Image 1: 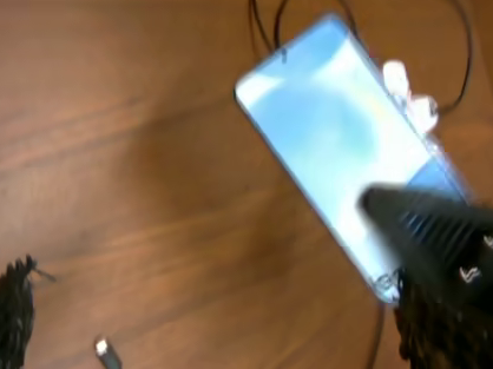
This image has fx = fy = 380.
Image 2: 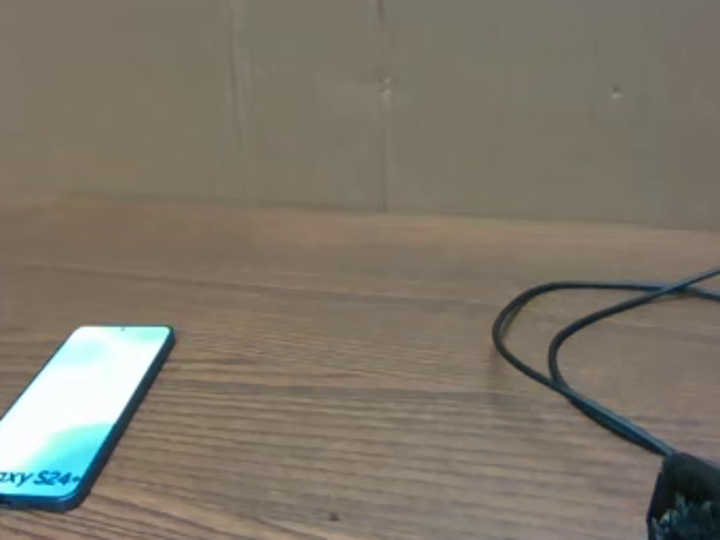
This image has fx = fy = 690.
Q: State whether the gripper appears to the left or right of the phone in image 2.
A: Right
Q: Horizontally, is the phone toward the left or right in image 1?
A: Right
